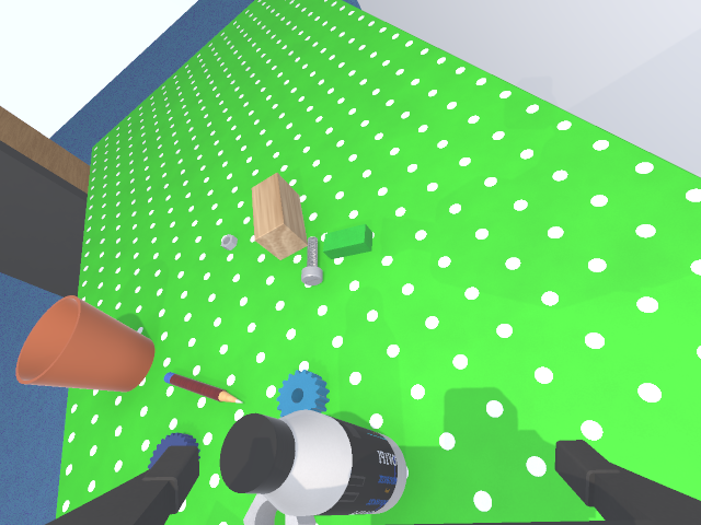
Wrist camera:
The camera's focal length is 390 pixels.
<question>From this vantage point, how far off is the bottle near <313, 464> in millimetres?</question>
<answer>Around 169 mm.</answer>
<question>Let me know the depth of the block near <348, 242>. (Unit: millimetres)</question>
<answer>Around 338 mm.</answer>
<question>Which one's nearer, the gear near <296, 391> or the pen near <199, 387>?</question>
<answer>The gear.</answer>
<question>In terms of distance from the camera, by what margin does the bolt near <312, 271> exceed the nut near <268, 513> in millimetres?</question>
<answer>Around 76 mm.</answer>
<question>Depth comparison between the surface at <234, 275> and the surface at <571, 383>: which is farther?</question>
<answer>The surface at <234, 275>.</answer>
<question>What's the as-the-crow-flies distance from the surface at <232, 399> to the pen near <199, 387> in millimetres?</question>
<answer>Around 42 mm.</answer>
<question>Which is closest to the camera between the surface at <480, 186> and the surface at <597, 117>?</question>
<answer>The surface at <480, 186>.</answer>
